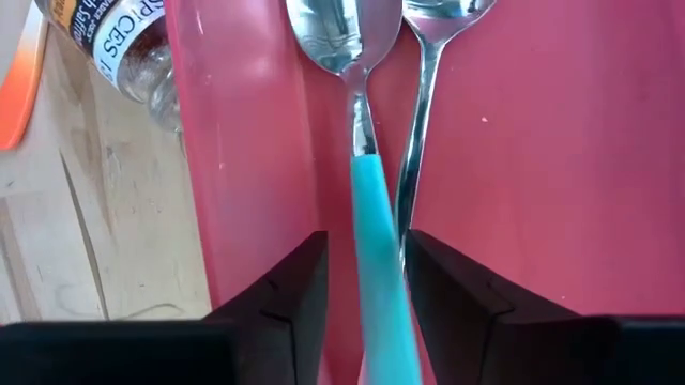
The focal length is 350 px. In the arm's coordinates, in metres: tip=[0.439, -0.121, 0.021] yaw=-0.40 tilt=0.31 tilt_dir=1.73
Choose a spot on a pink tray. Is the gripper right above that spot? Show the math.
Pink tray: at (514, 160)
Spot straight below the gripper: (375, 244)
Error right in the image ≈ 0.048 m
Error up in the image ≈ 0.028 m
Image right, in the arm's axes = (cos(yaw), sin(yaw)) = (cos(-0.40), sin(-0.40)) = (0.921, -0.389)
Image up, in the arm's axes = (-sin(yaw), cos(yaw)) = (0.389, 0.921)
Move = error right × image right + error up × image up = 0.048 × (0.921, -0.389) + 0.028 × (0.389, 0.921) = (0.055, 0.007) m
New position = tip + move = (0.439, -0.121) + (0.055, 0.007) = (0.494, -0.114) m
Length of the move = √(0.055² + 0.007²) = 0.055 m
Lined up (within 0.02 m)? 0.055 ≥ 0.02, so no
